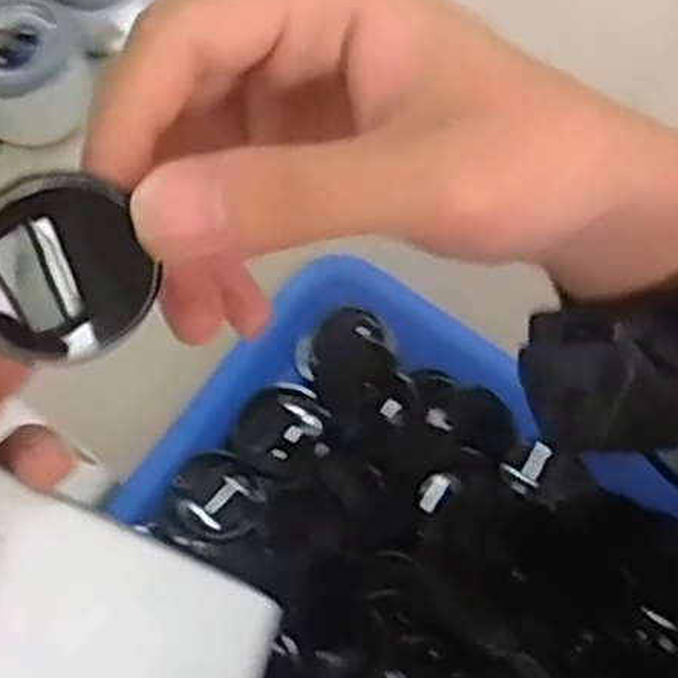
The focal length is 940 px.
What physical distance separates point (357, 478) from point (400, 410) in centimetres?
3.5

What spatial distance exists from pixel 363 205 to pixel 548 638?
0.869 ft

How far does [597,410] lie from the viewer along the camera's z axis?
0.873ft

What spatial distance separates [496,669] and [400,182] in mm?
259

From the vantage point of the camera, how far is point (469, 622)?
396 mm

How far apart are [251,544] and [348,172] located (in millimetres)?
247

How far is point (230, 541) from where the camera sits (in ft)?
1.312

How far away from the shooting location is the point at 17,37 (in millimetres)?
437

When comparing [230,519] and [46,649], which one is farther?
[230,519]

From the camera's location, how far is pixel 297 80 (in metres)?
0.205

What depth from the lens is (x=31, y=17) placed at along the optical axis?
44.0cm

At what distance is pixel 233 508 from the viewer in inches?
16.03

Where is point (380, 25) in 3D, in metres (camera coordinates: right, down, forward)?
(0.009, -0.067, 0.195)

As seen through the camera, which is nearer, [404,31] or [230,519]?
[404,31]

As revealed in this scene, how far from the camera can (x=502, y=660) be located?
0.391 meters

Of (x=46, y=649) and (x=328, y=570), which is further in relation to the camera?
(x=328, y=570)

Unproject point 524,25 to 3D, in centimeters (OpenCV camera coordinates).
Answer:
(11.3, -19.1, 56.2)

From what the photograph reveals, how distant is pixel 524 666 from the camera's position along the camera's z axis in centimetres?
39.1

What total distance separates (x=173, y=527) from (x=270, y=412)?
2.50 inches

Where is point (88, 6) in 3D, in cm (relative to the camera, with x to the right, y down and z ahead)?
(-12.7, -16.8, 45.2)
